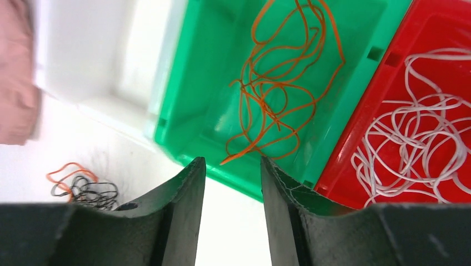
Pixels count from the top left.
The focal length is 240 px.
Q: how far are the fingertips from the pink cloth at pixel <20, 94>? No need to be exact.
309 millimetres.
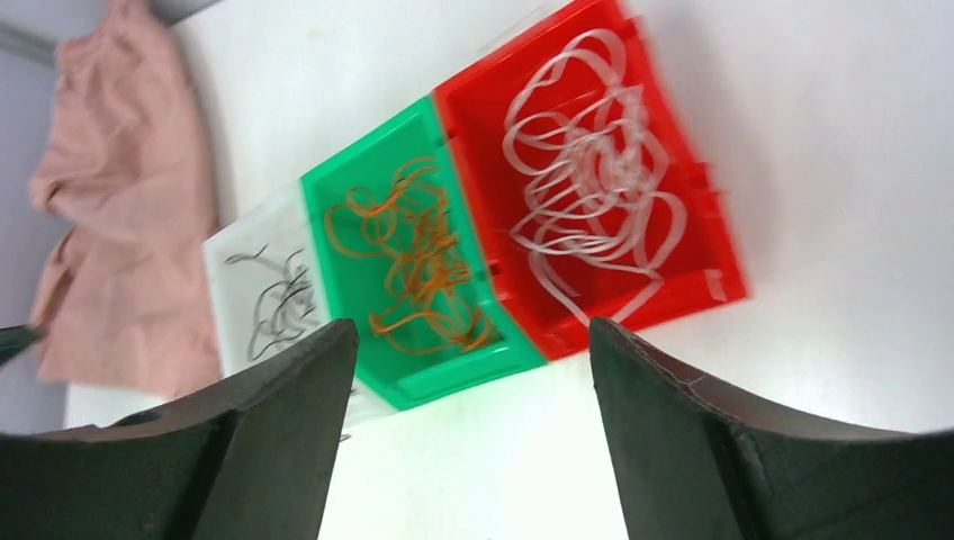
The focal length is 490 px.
Q: how far are the fingertips from the red plastic bin at pixel <700, 270>? No need to be exact.
156 millimetres.
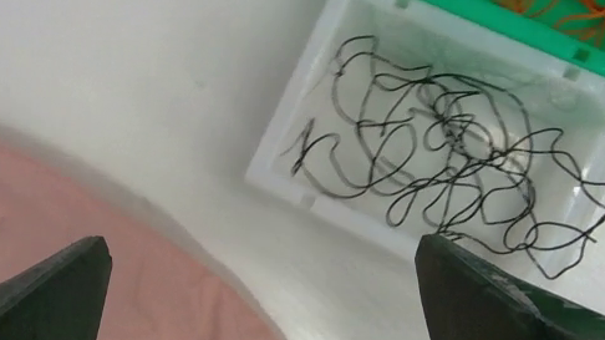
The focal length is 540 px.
Q: how far are the fingertips from the translucent white plastic bin at pixel <565, 99>? No need to be exact.
212 millimetres.
